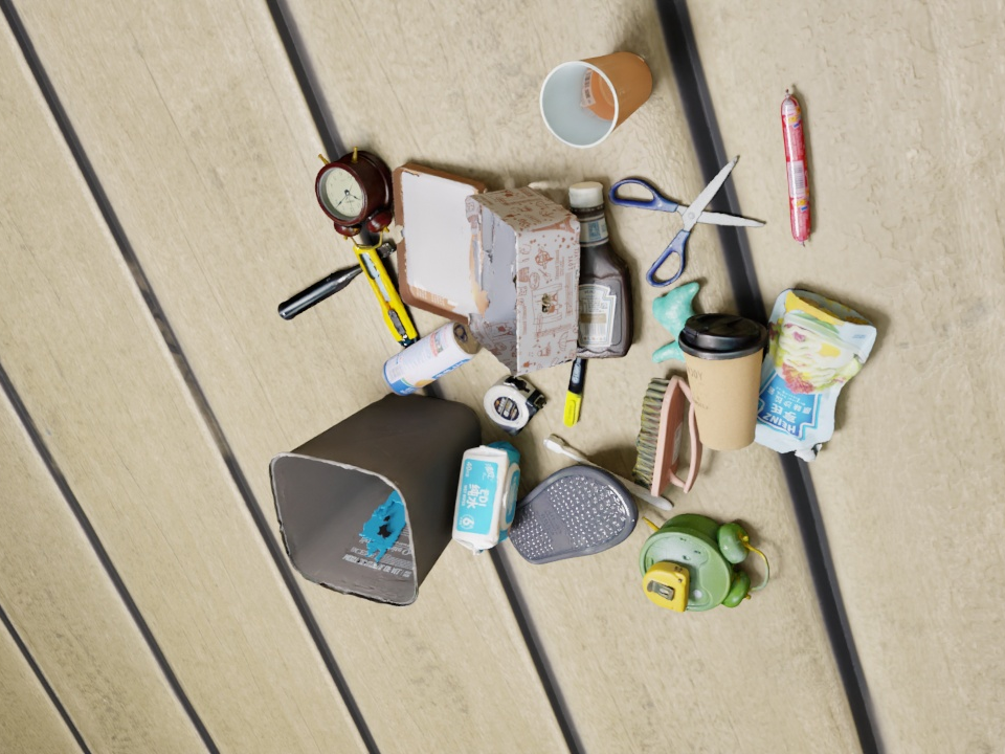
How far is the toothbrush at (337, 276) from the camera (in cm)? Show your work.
Opposite edges: (279, 315), (395, 246)
Physical size across the line of sight ≈ 17.3 cm
Size in the image = √((395 − 279)² + (315 − 246)²) = 135 px
Focal length ≈ 960 px
Distance = focal length × physical size / size in the image = 960 × 17.3 / 135 = 123.0 cm
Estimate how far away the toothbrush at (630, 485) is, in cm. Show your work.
Opposite edges: (545, 438), (673, 507)
Physical size across the line of sight ≈ 18.1 cm
Size in the image = √((673 − 545)² + (507 − 438)²) = 145 px
Distance = focal length × physical size / size in the image = 960 × 18.1 / 145 = 119.8 cm
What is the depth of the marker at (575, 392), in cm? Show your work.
Opposite edges: (581, 357), (569, 427)
Physical size across the line of sight ≈ 8.5 cm
Size in the image = √((581 − 569)² + (427 − 357)²) = 71 px
Distance = focal length × physical size / size in the image = 960 × 8.5 / 71 = 114.9 cm
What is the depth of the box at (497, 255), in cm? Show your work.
Opposite edges: (514, 187), (514, 375)
Physical size across the line of sight ≈ 21.3 cm
Size in the image = 375 − 187 = 188 px
Distance = focal length × physical size / size in the image = 960 × 21.3 / 188 = 108.8 cm
